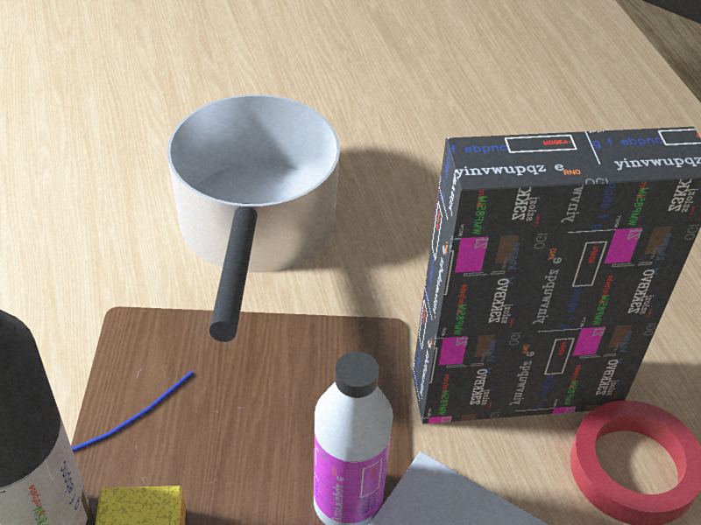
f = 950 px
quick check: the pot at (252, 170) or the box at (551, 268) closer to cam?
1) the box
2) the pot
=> 1
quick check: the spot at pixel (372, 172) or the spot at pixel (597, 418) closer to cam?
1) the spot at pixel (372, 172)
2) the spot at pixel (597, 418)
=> 2
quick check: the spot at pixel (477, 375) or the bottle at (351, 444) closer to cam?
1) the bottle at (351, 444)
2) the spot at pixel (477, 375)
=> 1
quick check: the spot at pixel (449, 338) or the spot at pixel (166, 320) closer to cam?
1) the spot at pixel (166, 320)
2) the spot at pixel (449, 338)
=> 2
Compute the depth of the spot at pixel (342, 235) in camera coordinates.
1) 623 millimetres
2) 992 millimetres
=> 2
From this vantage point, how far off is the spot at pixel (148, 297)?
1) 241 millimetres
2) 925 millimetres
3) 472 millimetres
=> 2
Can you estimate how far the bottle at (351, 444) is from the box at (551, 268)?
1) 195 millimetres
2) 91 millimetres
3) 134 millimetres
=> 1
